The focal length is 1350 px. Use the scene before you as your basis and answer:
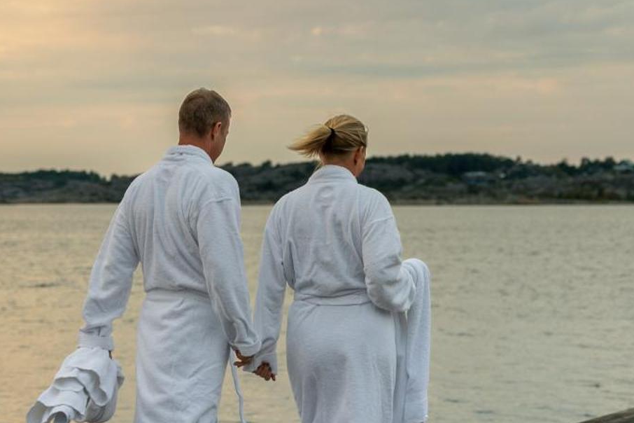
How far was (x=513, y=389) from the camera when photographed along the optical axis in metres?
20.1

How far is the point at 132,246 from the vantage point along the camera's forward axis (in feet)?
17.9

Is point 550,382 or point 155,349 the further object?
point 550,382

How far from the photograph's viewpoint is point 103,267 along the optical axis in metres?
5.44

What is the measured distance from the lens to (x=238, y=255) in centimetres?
519

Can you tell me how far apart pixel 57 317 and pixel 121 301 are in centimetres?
3104

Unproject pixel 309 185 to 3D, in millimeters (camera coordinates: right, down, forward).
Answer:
(-29, -106, 5490)

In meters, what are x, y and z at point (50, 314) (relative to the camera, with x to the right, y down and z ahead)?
(-7.11, 2.77, 36.75)

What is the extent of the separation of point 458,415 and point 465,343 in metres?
9.84

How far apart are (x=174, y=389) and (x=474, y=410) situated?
13.1 metres

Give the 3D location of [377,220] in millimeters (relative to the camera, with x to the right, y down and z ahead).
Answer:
(238, 35, 5305)

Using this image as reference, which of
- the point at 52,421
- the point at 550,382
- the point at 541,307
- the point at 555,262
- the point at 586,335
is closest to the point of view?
the point at 52,421

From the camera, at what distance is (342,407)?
538 centimetres

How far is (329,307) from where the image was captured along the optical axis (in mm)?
5432

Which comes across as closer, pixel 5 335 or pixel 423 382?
pixel 423 382

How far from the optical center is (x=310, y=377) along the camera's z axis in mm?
5442

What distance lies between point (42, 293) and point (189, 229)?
41.6 meters

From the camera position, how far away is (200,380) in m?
5.29

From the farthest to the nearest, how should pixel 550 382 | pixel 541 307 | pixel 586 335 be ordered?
pixel 541 307
pixel 586 335
pixel 550 382

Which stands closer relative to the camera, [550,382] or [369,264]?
[369,264]

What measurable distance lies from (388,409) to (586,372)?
1709 centimetres

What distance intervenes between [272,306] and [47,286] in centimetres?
4502

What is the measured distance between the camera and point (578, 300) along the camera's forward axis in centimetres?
3878
